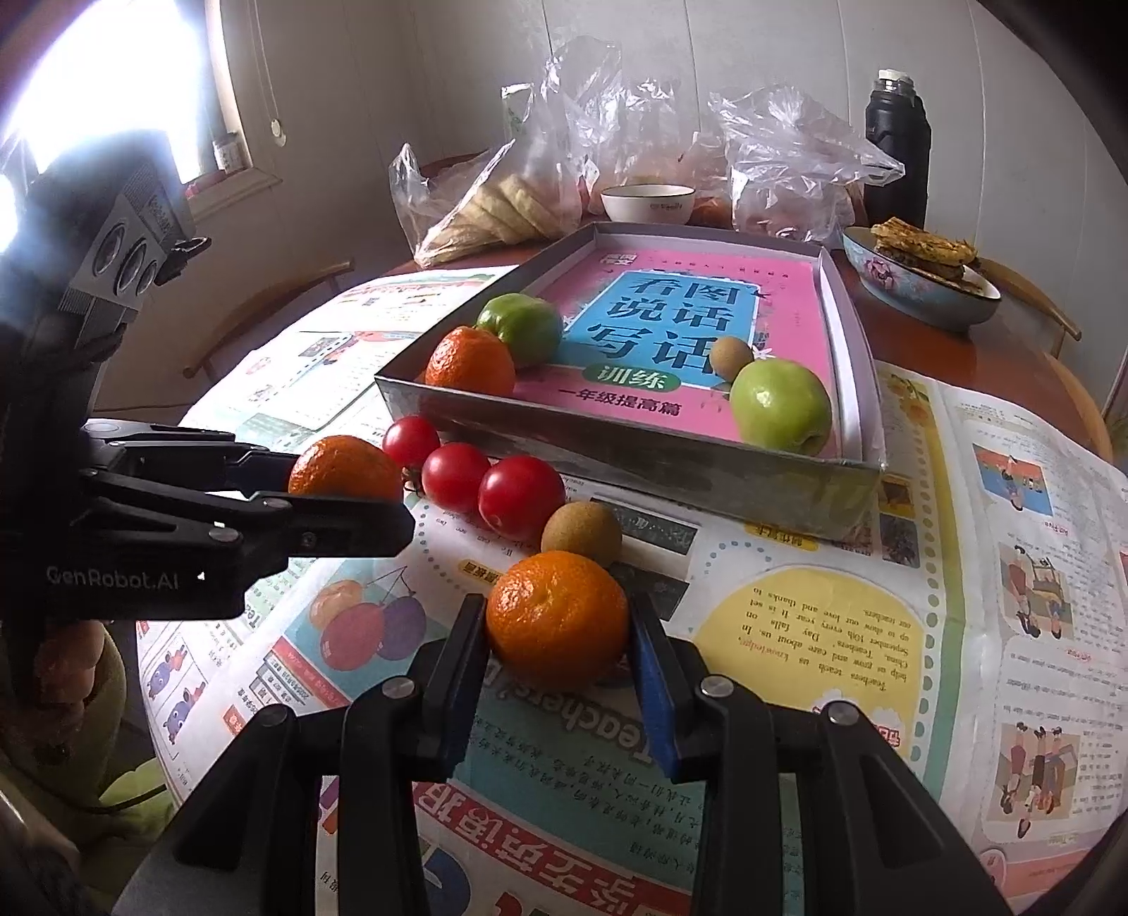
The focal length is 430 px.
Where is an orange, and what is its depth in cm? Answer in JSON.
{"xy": [558, 618], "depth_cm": 9.9}
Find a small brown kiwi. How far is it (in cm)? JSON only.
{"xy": [730, 354], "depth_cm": 19.1}
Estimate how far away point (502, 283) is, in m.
0.27
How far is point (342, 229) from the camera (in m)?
0.93
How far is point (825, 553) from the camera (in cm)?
14.1
